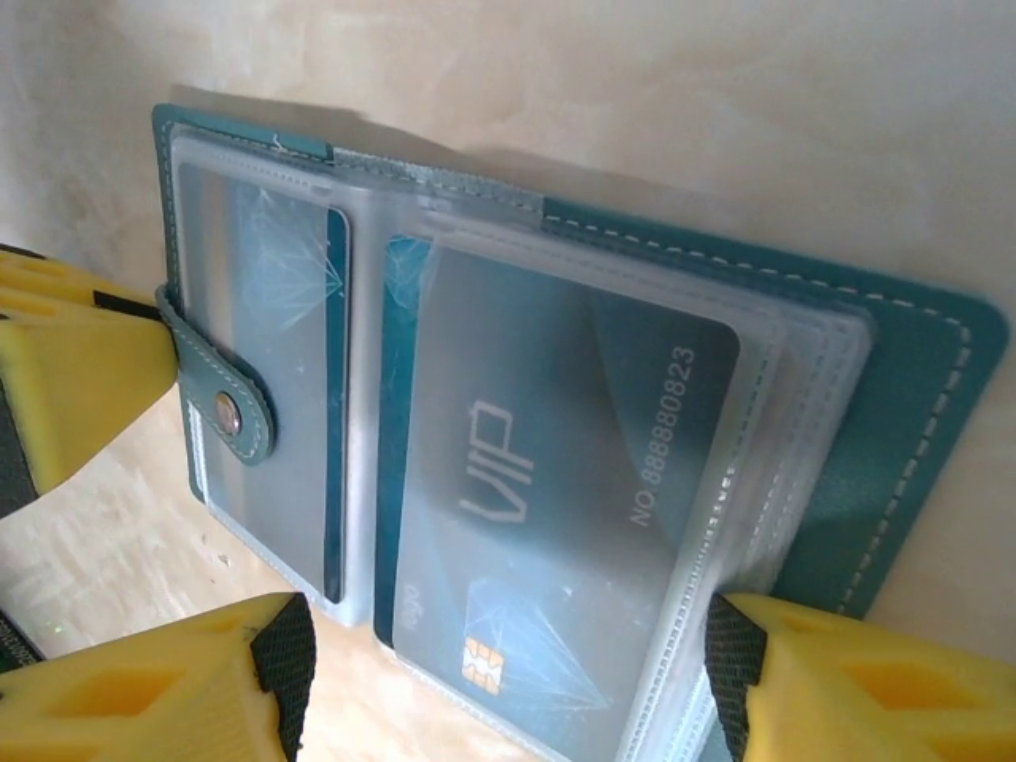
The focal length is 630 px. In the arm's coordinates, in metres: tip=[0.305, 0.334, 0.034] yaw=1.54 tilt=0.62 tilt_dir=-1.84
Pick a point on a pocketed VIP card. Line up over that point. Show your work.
Pocketed VIP card: pixel (540, 461)
Spot straight below the gripper: (547, 589)
Offset right in the picture ≈ -0.001 m
Offset up in the picture ≈ 0.023 m
Picture right, in the arm's axes = (cos(yaw), sin(yaw)) = (cos(1.54), sin(1.54)) = (0.031, 1.000)
Picture up, in the arm's axes = (-sin(yaw), cos(yaw)) = (-1.000, 0.031)
Move = offset right * picture right + offset up * picture up = -0.001 * (0.031, 1.000) + 0.023 * (-1.000, 0.031) = (-0.023, 0.000) m
New position = tip + move = (0.305, 0.334) + (-0.023, 0.000) = (0.282, 0.334) m
Distance to move = sqrt((-0.023)^2 + 0.000^2) = 0.023 m
Lined up to begin with (within 0.02 m)? 0.023 >= 0.02, so no
